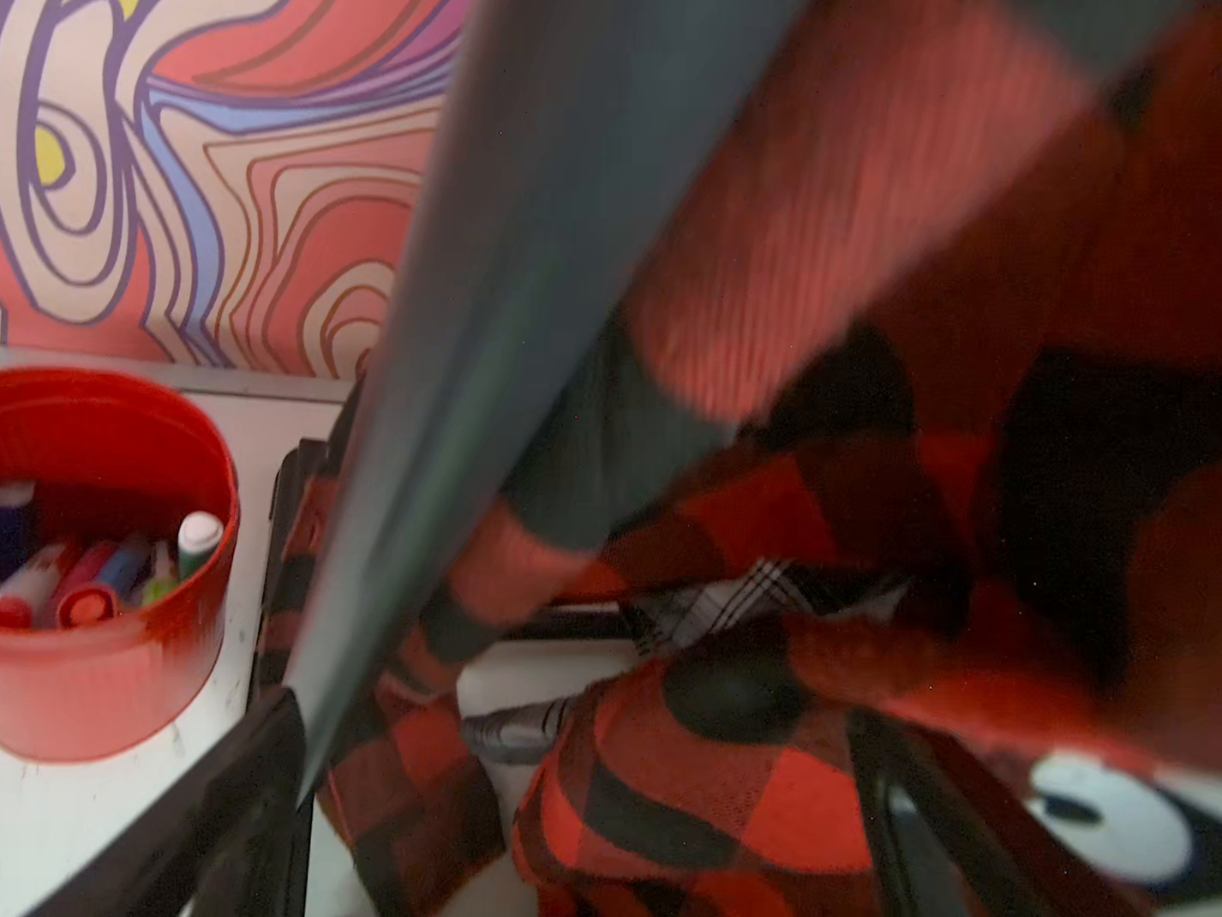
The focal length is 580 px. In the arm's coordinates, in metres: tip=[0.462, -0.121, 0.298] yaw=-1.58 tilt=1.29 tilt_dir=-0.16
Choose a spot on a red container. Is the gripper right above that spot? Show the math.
Red container: pixel (124, 454)
Going straight down, the gripper lands at: (290, 909)
Offset right in the image: about -0.130 m
Offset up in the image: about 0.137 m
Image right, in the arm's axes = (cos(yaw), sin(yaw)) = (cos(-1.58), sin(-1.58)) = (-0.009, -1.000)
Image up, in the arm's axes = (-sin(yaw), cos(yaw)) = (1.000, -0.009)
Move = offset right * image right + offset up * image up = -0.130 * (-0.009, -1.000) + 0.137 * (1.000, -0.009) = (0.138, 0.129) m
New position = tip + move = (0.462, -0.121) + (0.138, 0.129) = (0.600, 0.008) m
Length of the move = sqrt(0.138^2 + 0.129^2) = 0.189 m
Lined up (within 0.02 m)? 0.189 >= 0.02, so no
